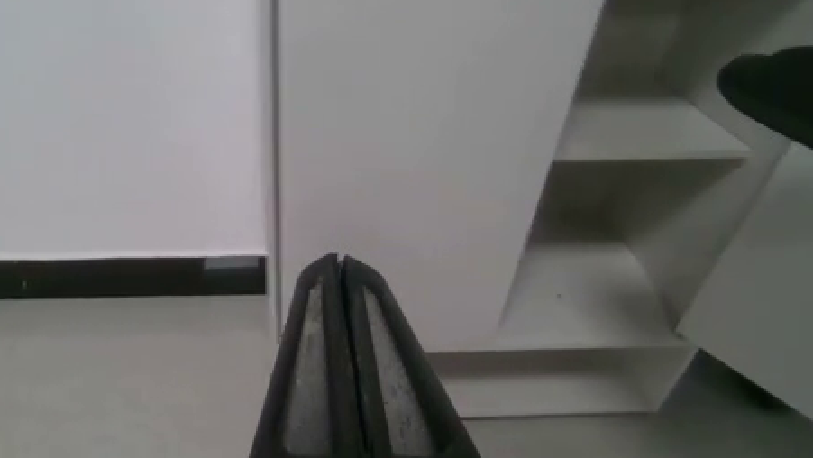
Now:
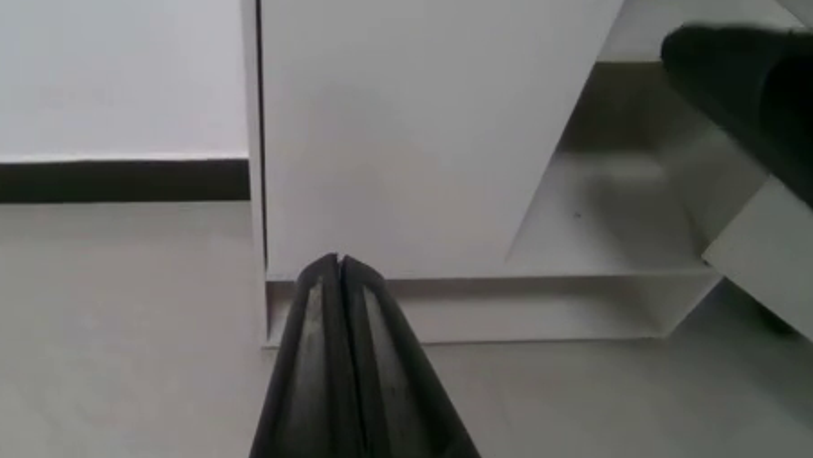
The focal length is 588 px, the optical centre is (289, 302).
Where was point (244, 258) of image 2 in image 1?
[260, 345]
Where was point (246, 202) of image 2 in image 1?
[259, 295]
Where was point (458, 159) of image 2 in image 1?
[448, 243]
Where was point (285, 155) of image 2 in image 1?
[300, 241]
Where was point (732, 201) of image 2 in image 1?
[695, 279]
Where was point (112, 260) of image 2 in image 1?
[137, 347]
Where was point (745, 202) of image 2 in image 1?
[705, 280]
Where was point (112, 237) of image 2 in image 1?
[137, 326]
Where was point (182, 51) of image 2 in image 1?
[207, 163]
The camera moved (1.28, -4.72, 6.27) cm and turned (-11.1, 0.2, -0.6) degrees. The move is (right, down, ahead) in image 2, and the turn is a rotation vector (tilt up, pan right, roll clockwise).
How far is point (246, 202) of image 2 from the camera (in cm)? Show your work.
Match in image 1: (259, 295)
Lens distortion: small
Corrected for the turn = (259, 295) rotated by (11.1, -0.2, 0.6) degrees = (257, 179)
Disparity in y = 179 - 202 = -23 px
Pixels from centre = 179 - 302 = -123 px
Depth = (focal length · move down - pixels from centre · move ahead) / disparity = (588 · (-4.72) - (-123) · 6.27) / (-23) = (-2775.36 - (-771.21)) / (-23) = -2004.15 / (-23) = 87.1 cm
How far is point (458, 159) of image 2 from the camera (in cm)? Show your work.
Match in image 1: (448, 243)
Lens distortion: small
Corrected for the turn = (448, 243) rotated by (11.1, -0.2, 0.6) degrees = (453, 126)
Disparity in y = 126 - 159 = -33 px
Pixels from centre = 126 - 302 = -176 px
Depth = (focal length · move down - pixels from centre · move ahead) / disparity = (588 · (-4.72) - (-176) · 6.27) / (-33) = (-2775.36 - (-1103.52)) / (-33) = -1671.84 / (-33) = 50.7 cm
